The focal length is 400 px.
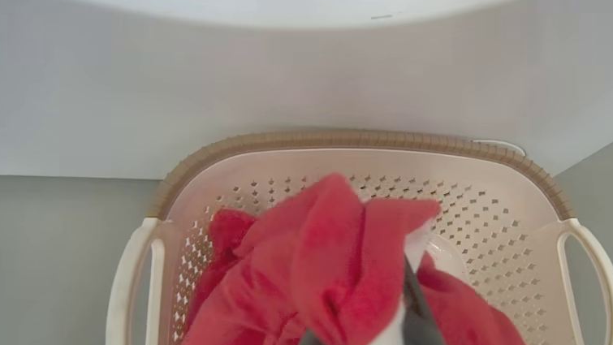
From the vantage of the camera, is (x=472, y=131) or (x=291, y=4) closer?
(x=291, y=4)

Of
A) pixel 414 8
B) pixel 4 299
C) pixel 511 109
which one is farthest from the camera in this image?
pixel 4 299

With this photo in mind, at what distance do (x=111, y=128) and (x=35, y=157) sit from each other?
0.316 feet

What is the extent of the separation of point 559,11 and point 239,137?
211mm

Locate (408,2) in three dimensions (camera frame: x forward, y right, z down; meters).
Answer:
(0.203, 0.052, -0.085)

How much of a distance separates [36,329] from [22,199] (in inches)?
4.68

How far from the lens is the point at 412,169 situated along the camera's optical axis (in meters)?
0.321

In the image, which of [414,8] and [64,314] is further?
[64,314]

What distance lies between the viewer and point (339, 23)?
0.703ft

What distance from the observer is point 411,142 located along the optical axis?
0.997 ft

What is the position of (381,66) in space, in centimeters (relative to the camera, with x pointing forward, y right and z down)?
(24.5, 4.6, -6.4)

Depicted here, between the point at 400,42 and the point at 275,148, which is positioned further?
the point at 275,148

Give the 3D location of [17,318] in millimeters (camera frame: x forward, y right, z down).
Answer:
(354, -242, 124)

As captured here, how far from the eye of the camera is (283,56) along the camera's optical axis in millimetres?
239

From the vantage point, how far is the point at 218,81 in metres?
0.261

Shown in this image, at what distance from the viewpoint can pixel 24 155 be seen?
358 millimetres

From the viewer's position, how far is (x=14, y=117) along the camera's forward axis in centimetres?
30.2

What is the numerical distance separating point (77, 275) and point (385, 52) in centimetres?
32.7

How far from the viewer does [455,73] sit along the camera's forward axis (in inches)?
9.73

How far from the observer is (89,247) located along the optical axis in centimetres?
38.3

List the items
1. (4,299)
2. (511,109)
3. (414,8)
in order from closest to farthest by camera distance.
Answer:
(414,8) < (511,109) < (4,299)

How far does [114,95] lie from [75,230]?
175 mm

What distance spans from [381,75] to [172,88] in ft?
0.428
